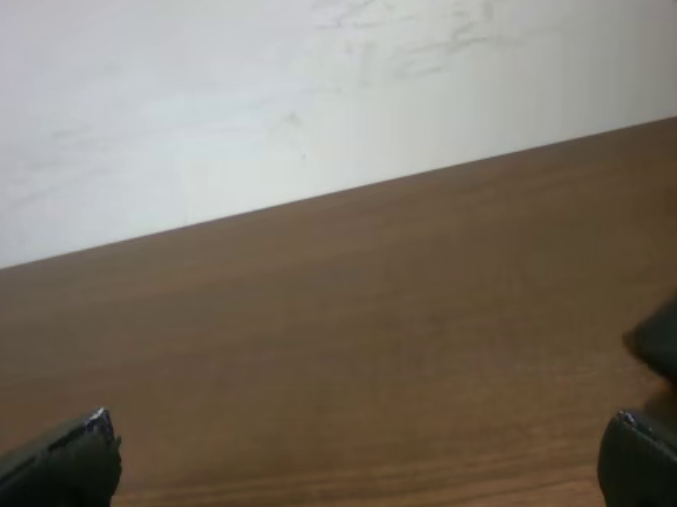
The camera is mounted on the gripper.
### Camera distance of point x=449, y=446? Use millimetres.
293 mm

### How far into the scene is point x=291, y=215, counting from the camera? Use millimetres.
614 mm

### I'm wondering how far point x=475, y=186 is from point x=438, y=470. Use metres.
0.351 m

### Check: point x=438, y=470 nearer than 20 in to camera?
Yes

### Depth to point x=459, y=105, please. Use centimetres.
59.2 cm

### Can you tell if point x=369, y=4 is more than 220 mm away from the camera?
Yes

